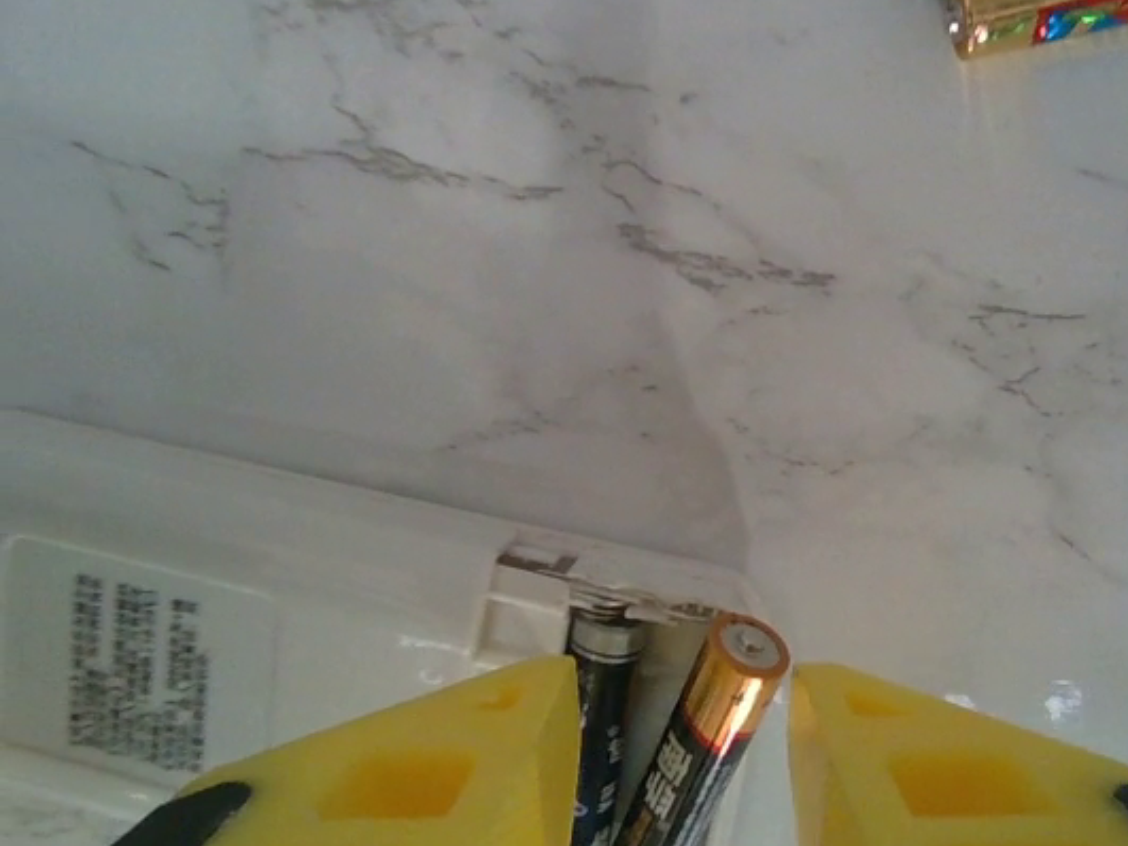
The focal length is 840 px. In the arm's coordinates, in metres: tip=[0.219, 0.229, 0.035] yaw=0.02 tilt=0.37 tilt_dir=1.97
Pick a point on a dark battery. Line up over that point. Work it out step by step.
Dark battery: at (738, 670)
Going straight down, the gripper lands at: (694, 672)
Gap right in the image ≈ 0.005 m
Gap up in the image ≈ 0.001 m
Image right, in the arm's axes = (cos(yaw), sin(yaw)) = (cos(0.02), sin(0.02)) = (1.000, 0.020)
Image up, in the arm's axes = (-sin(yaw), cos(yaw)) = (-0.020, 1.000)
Move = gap right × image right + gap up × image up = 0.005 × (1.000, 0.020) + 0.001 × (-0.020, 1.000) = (0.005, 0.001) m
Goal = tip + move = (0.219, 0.229) + (0.005, 0.001) = (0.224, 0.230) m
Length of the move = √(0.005² + 0.001²) = 0.005 m
Lined up to begin with (within 0.02 m)? 0.005 < 0.02, so yes
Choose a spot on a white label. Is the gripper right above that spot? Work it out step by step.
White label: at (139, 664)
Going straight down, the gripper lands at: (694, 672)
Gap right in the image ≈ -0.076 m
Gap up in the image ≈ -0.004 m
Image right, in the arm's axes = (cos(yaw), sin(yaw)) = (cos(0.02), sin(0.02)) = (1.000, 0.020)
Image up, in the arm's axes = (-sin(yaw), cos(yaw)) = (-0.020, 1.000)
Move = gap right × image right + gap up × image up = -0.076 × (1.000, 0.020) + (-0.004) × (-0.020, 1.000) = (-0.076, -0.006) m
Goal = tip + move = (0.219, 0.229) + (-0.076, -0.006) = (0.143, 0.223) m
Length of the move = √((-0.076)² + (-0.006)²) = 0.076 m
Lined up (within 0.02 m)? 0.076 ≥ 0.02, so no
